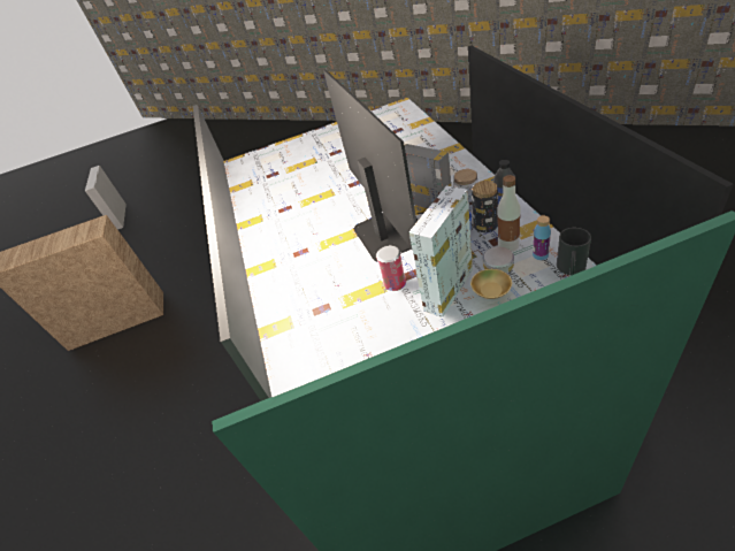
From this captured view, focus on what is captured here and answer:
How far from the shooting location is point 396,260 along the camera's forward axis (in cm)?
124.6

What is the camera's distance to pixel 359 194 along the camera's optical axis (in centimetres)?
171.0

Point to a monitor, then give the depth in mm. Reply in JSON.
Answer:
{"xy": [375, 171], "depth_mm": 1300}

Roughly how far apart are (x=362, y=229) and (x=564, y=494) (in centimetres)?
104.3

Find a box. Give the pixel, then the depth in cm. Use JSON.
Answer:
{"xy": [427, 173], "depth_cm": 146.0}

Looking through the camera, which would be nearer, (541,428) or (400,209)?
(541,428)

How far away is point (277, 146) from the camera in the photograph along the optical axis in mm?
2124

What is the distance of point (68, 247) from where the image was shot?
2.355m

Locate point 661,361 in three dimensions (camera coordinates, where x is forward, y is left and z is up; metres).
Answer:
(1.063, -0.674, -0.197)

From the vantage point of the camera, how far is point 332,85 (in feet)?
4.471

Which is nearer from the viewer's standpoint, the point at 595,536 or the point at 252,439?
the point at 252,439

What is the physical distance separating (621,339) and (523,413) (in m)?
0.251

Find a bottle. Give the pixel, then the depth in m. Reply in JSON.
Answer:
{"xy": [508, 216], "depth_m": 1.258}

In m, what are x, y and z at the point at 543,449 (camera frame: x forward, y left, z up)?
(1.161, -0.440, -0.433)

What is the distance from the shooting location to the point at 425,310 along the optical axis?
124.1 cm

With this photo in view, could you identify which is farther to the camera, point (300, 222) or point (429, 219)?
point (300, 222)

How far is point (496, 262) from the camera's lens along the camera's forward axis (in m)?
1.276

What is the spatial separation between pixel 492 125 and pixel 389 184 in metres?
1.236

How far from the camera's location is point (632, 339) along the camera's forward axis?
3.118 ft

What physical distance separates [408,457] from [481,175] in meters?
1.050
